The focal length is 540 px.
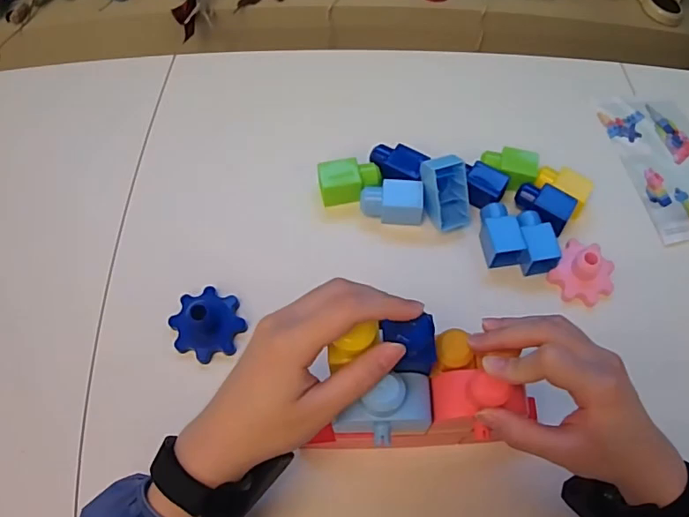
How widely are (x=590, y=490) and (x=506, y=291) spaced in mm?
210

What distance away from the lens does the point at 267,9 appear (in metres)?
1.253

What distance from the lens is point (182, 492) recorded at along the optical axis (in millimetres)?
289

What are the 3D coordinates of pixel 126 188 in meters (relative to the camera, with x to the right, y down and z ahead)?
(-0.231, -0.068, 0.537)

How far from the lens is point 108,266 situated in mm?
497

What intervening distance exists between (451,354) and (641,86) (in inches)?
19.47

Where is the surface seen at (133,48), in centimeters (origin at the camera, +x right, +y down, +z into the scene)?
(-53.0, -49.9, 119.5)

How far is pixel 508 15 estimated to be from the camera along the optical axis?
123.3 cm

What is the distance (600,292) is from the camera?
18.27 inches

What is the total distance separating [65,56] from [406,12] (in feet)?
2.931

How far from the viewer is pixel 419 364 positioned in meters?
0.317

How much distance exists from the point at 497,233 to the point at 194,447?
12.40 inches

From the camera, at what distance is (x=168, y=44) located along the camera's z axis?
120.2 cm

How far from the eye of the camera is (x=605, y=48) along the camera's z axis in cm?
127.8

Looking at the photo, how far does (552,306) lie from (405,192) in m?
0.174

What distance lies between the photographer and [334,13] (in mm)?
1263

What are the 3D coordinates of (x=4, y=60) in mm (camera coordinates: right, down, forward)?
(-936, -497, 1189)
